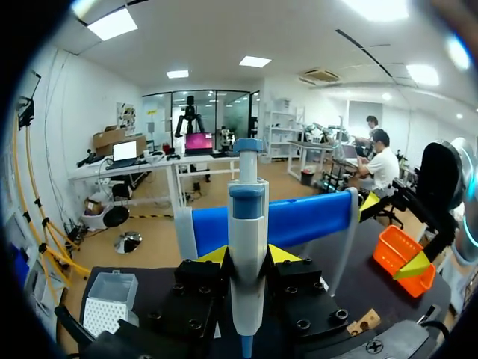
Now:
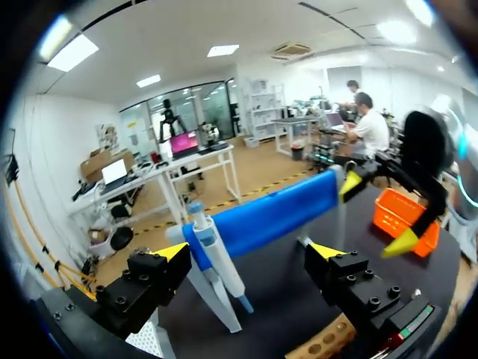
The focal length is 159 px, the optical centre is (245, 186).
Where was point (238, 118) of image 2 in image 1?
[256, 132]
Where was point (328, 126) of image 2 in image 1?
[342, 157]
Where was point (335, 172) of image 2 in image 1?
[351, 194]
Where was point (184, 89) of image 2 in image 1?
[210, 91]
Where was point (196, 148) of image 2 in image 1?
[210, 150]
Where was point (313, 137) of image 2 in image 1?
[325, 165]
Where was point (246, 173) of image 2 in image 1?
hidden
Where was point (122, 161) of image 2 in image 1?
[134, 143]
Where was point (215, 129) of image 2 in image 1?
[232, 135]
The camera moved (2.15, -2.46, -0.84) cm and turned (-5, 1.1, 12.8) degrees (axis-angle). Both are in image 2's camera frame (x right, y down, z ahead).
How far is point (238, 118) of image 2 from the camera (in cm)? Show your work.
In image 1: (256, 132)
Lens distortion: too large to triangulate
Depth by eye ≈ 541.7 cm
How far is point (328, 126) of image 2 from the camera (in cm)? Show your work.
In image 1: (342, 157)
Lens distortion: too large to triangulate
Depth by eye ≈ 184.5 cm
